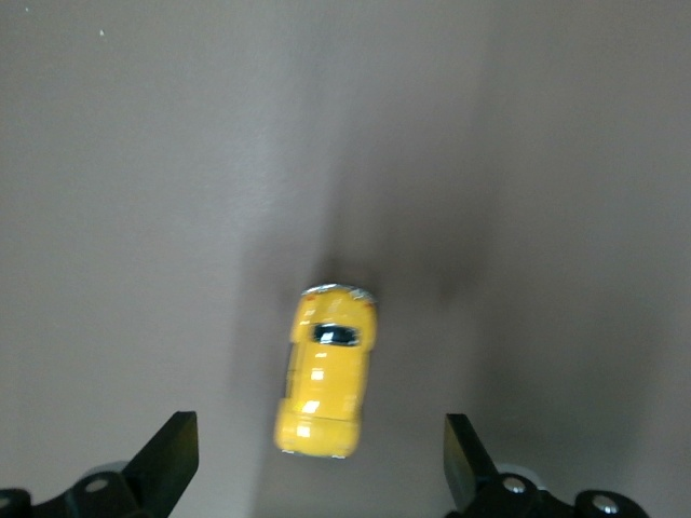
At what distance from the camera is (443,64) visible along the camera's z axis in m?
0.235

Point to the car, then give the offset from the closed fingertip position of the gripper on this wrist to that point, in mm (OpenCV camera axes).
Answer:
(326, 376), offset (-1, -5, 47)

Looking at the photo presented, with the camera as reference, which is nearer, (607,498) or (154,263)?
(607,498)

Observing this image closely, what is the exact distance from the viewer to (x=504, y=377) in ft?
0.881

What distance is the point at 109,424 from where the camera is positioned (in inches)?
10.24

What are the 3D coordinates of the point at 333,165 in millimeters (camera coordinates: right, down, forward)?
(-9, -56, 241)

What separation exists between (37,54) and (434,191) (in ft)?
0.755

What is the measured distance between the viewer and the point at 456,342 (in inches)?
10.34

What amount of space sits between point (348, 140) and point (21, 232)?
7.68 inches

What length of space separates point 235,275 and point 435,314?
12.4cm

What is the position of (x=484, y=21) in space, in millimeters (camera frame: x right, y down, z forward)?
(76, -136, 232)

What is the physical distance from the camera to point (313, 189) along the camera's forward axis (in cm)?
24.3

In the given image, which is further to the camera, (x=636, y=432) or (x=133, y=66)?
(x=636, y=432)

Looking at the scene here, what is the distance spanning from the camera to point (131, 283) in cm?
24.6

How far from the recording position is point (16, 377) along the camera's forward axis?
25.2 cm

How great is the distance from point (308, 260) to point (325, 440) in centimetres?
10.0

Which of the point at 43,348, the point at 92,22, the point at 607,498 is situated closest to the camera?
the point at 607,498

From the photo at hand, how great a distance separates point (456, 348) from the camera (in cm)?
26.3
